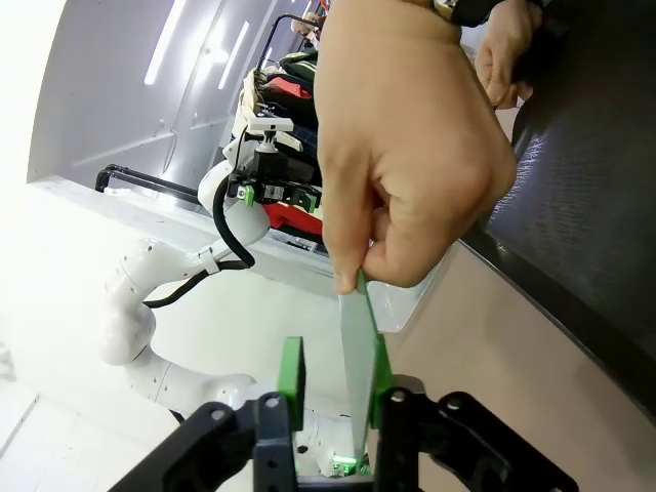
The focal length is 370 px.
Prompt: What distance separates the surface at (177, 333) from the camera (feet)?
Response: 6.1 ft.

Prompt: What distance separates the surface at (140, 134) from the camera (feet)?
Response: 9.3 ft.

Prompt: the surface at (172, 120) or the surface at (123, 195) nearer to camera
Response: The surface at (123, 195).

